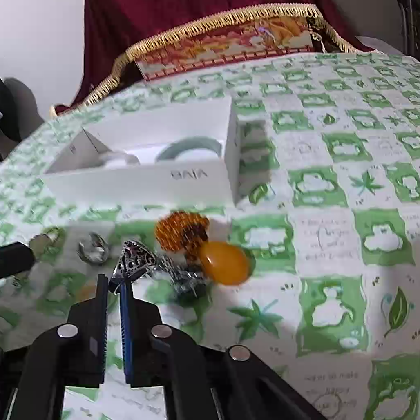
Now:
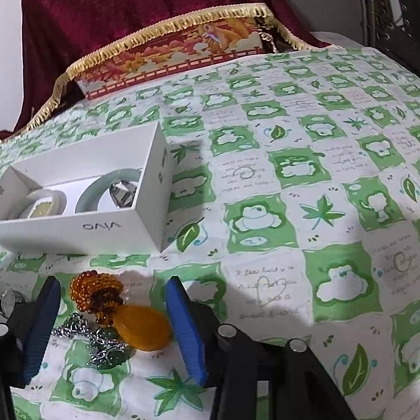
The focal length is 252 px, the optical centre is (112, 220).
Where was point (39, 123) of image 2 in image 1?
[98, 99]
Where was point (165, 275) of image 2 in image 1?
[241, 222]
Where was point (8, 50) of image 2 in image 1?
[63, 30]
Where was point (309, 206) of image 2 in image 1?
[356, 178]
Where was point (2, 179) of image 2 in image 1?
[75, 139]
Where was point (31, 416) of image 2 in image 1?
hidden
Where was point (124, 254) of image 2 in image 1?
[201, 205]
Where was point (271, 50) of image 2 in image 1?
[320, 49]
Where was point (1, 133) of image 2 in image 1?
[57, 107]
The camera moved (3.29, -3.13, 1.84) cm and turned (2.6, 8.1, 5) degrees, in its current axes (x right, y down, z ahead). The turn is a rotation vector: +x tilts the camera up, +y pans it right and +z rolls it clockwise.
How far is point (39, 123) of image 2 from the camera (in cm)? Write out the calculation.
Same point in image 1: (98, 99)
Lens distortion: too large to triangulate
Depth by eye ≈ 56.9 cm
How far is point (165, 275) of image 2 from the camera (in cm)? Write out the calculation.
Same point in image 1: (241, 222)
Lens distortion: too large to triangulate
Depth by eye ≈ 14.8 cm
